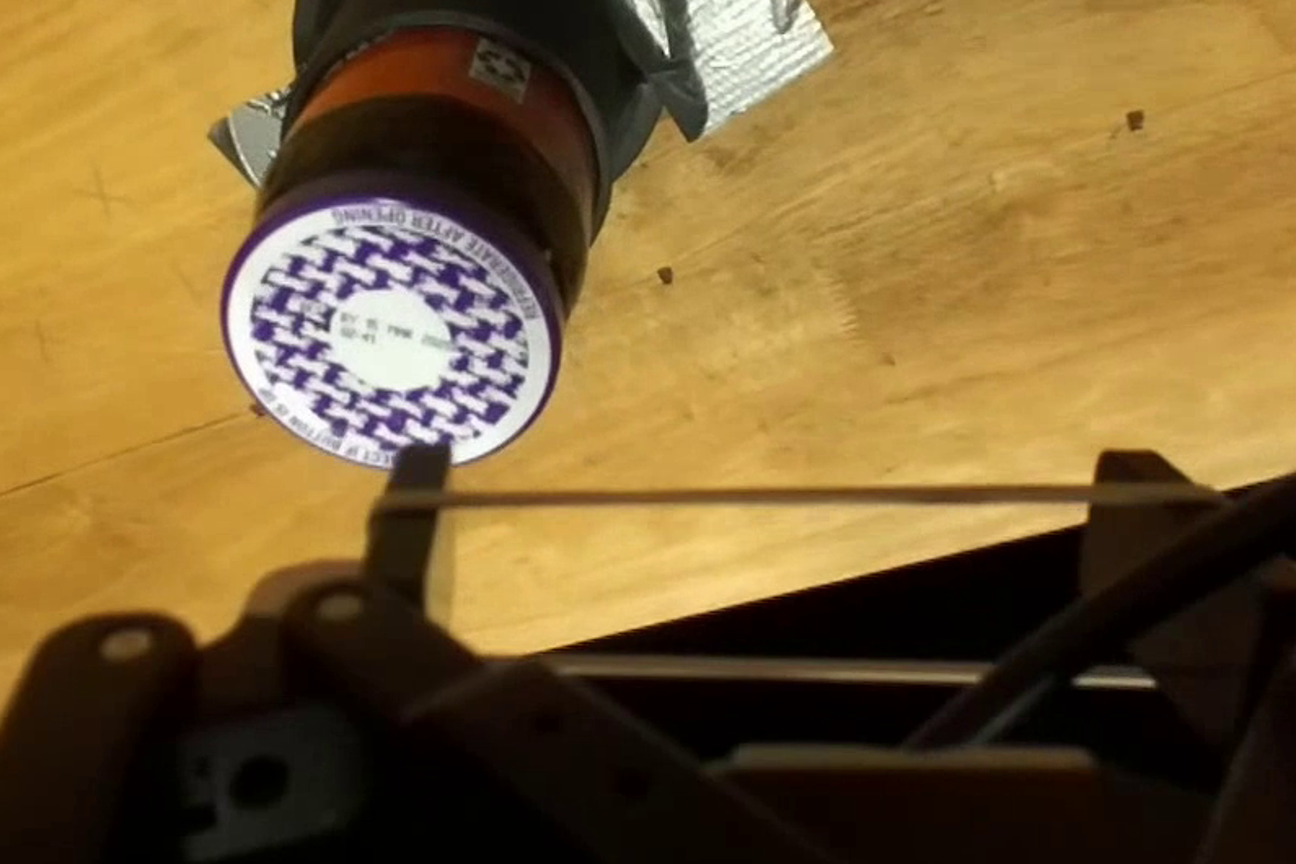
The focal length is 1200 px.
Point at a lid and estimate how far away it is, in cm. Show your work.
Pixel: (393, 318)
Edges: (242, 248), (545, 399)
Size in the image = sqrt((545 - 242)**2 + (399 - 248)**2) = 339 px
Real size ~ 6.3 cm
Distance = focal length * real size / size in the image = 1200 * 6.3 / 339 = 22.3 cm
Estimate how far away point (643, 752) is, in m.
0.088
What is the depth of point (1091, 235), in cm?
35.2
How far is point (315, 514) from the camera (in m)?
0.446
